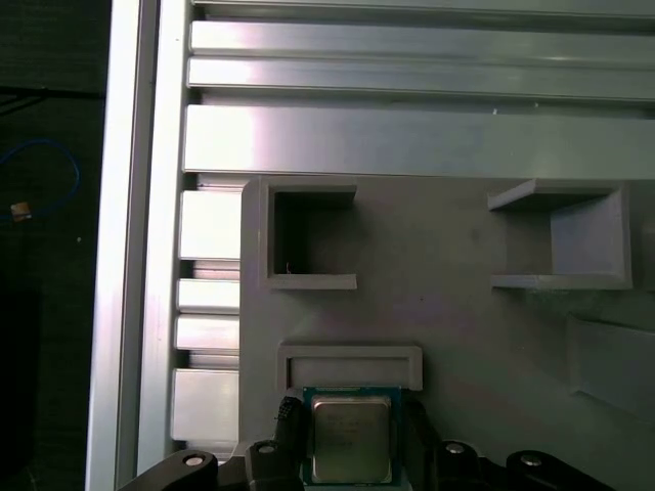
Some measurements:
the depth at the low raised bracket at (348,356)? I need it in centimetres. Roughly 16.3 cm
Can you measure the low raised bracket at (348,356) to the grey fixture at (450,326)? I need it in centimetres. Roughly 4.7 cm
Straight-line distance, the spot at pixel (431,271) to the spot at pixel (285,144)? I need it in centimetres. Roughly 8.7 cm
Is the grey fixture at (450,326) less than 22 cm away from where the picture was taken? Yes
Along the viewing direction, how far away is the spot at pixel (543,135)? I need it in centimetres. Roughly 18.4 cm
